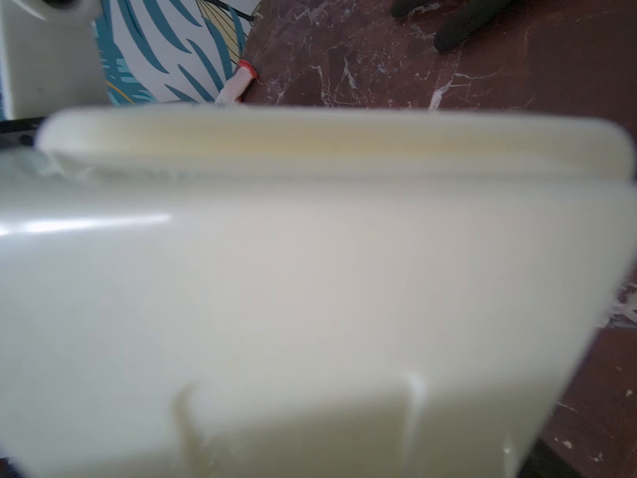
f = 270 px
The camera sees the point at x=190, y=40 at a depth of 56.5 cm.
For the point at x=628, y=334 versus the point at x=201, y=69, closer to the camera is the point at x=628, y=334.
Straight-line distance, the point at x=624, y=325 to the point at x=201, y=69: 74.3 cm.
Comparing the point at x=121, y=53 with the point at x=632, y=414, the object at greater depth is the point at x=121, y=53.
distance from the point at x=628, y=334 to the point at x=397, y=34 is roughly 35.0 cm
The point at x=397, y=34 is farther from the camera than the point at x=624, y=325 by 15.3 cm.
